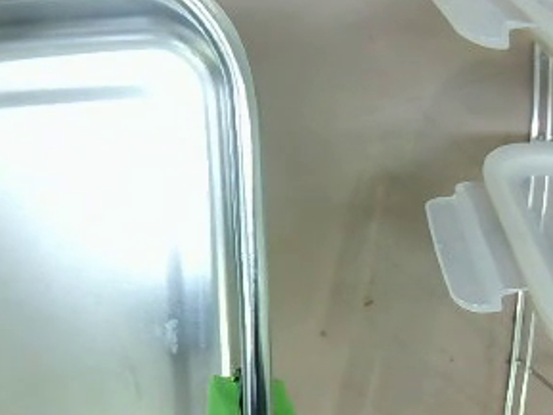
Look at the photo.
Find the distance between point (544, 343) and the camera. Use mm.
approx. 331 mm
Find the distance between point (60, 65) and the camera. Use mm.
approx. 271 mm
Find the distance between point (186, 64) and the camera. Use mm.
approx. 278 mm
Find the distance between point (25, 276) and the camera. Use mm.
approx. 288 mm
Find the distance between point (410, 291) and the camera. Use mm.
approx. 325 mm
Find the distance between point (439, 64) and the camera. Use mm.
approx. 308 mm
